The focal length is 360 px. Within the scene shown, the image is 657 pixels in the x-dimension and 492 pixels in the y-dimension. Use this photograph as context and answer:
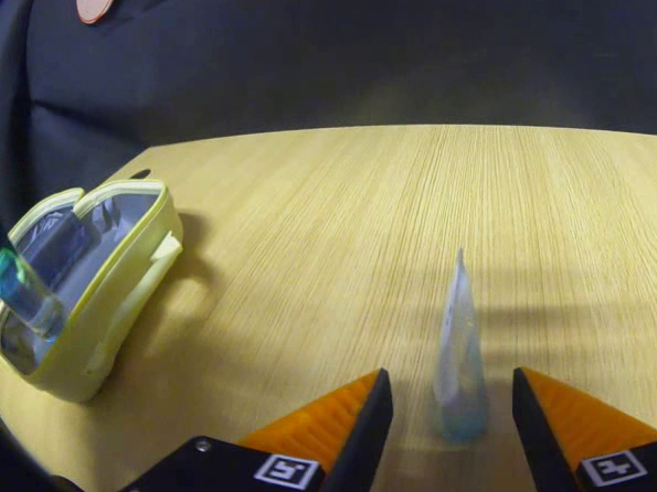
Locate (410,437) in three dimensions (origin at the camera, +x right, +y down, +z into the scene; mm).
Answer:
(38, 131, 182)

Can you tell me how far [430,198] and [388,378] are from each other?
248 millimetres

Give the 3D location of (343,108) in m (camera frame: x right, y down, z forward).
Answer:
(0.013, -0.229, 0.496)

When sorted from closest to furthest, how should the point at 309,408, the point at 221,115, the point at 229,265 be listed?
the point at 309,408
the point at 229,265
the point at 221,115

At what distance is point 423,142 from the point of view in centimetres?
44.7

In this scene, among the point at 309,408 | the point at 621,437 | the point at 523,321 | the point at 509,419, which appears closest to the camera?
the point at 621,437

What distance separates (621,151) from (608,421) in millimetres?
420

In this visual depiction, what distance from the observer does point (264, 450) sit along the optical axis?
3.74 inches

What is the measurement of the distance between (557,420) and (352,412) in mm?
72

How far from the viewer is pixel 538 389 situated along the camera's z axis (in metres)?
0.112

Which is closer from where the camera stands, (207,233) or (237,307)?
(237,307)

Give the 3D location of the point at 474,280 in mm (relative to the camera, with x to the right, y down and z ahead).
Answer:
(111, 32, 257)

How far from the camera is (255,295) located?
1.030 feet

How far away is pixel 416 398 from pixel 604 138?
43.9cm

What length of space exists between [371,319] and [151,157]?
0.689 metres

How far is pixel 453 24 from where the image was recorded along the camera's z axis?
32.9cm

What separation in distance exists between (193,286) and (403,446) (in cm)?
25.8

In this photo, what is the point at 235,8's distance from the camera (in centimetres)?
39.1

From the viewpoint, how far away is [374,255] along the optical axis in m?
0.311

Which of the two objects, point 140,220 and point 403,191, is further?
point 403,191

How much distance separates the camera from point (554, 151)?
1.168 ft

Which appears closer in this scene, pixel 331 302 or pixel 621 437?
pixel 621 437

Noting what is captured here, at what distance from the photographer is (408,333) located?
241mm
